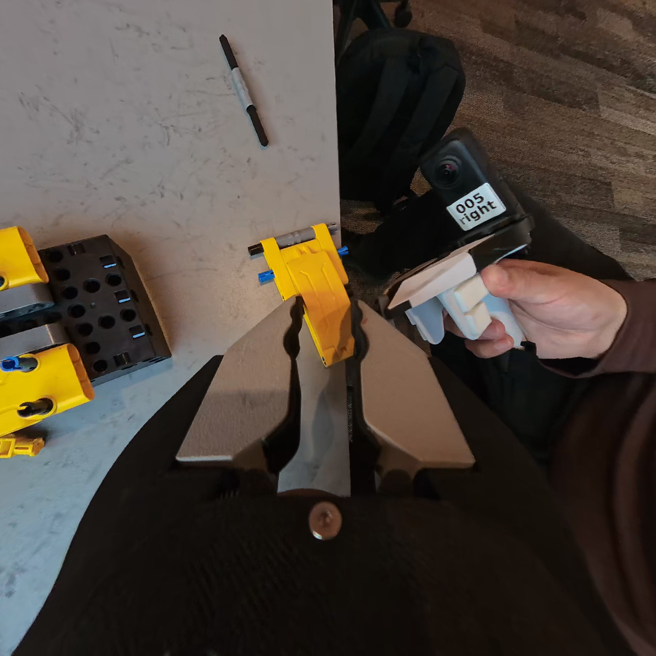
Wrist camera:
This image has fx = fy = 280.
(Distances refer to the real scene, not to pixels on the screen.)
The Euclidean distance from the spot at pixel [158, 390] to the spot at pixel [449, 293] measures 17.6 centimetres.
In this image, the depth of the spot at pixel [59, 354] is roughly 10.2 centimetres.
The Euclidean distance from the spot at pixel [59, 354] to the spot at pixel [617, 405] measures 42.5 centimetres.
The range from the camera to the spot at pixel [372, 82] is 57.1 centimetres.
Along the camera's viewing axis, the spot at pixel [617, 405] is 27.1 centimetres out.
Along the camera's viewing axis, the spot at pixel [158, 390] is 13.6 centimetres out.
